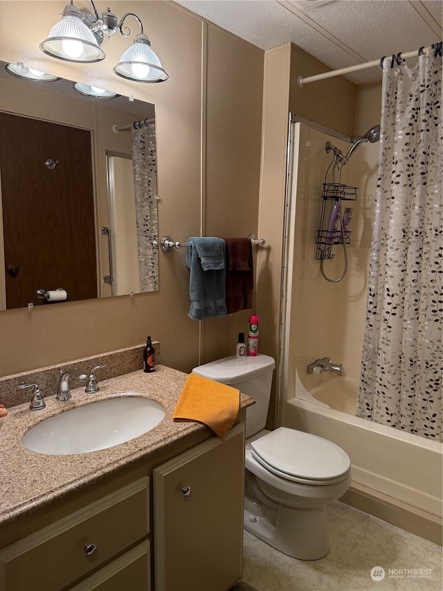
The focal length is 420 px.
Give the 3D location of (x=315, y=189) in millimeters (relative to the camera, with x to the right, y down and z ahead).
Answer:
(541, -607, 2428)

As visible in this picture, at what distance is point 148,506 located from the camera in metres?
1.22

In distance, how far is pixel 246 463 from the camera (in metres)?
1.88

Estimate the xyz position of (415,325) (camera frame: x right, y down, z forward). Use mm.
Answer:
(917, 144, 2002)

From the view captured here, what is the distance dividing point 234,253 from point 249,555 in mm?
1345

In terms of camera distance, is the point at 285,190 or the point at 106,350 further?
the point at 285,190

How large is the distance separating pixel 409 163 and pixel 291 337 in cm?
106

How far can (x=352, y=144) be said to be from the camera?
2.72 m

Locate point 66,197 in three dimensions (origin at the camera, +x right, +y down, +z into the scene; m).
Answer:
(-0.56, -0.35, 1.52)

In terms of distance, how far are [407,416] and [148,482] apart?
1.43 meters

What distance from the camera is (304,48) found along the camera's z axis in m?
2.21

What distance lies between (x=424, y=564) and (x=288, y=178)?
6.20 feet

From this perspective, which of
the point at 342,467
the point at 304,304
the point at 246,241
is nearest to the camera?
the point at 342,467

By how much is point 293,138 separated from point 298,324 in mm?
1027

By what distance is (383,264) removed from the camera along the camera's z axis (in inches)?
81.7

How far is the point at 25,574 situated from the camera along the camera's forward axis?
958mm

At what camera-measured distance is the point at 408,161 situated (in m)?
1.96

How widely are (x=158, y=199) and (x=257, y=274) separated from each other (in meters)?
0.81

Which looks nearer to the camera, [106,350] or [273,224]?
[106,350]

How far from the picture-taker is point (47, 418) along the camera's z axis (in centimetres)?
135

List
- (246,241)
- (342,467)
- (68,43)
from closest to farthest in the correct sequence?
1. (68,43)
2. (342,467)
3. (246,241)

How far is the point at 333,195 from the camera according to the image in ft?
8.34

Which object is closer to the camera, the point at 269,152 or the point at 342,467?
the point at 342,467
